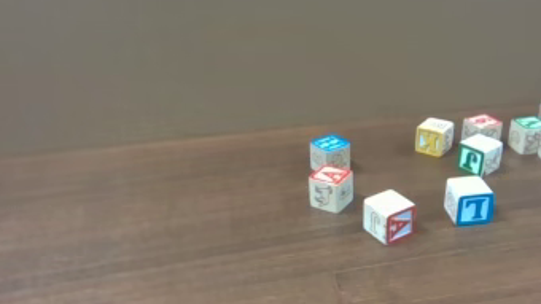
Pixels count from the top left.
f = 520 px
Query: Find the distance between pixel [517, 284] and the camera.
A. 138.1 centimetres
B. 274.9 centimetres
C. 69.4 centimetres
D. 34.8 centimetres
Result: D
Query: Pixel [214, 7] — depth?
A. 56.0 centimetres
B. 122.9 centimetres
Result: A
Query: depth from camera for pixel [38, 258]
A. 28.5 centimetres
B. 42.8 centimetres
Result: B
Query: What's the depth to pixel [342, 0]?
A. 27.8 centimetres
B. 57.0 centimetres
C. 240.0 centimetres
D. 117.0 centimetres
Result: B
Query: Which object lies further away from the lens, pixel [183, 102] or pixel [529, 300]?
A. pixel [183, 102]
B. pixel [529, 300]
Result: A
Query: How far off is pixel [45, 91] from whoever took this picture?
A. 90.0 centimetres
B. 58.2 centimetres
Result: B
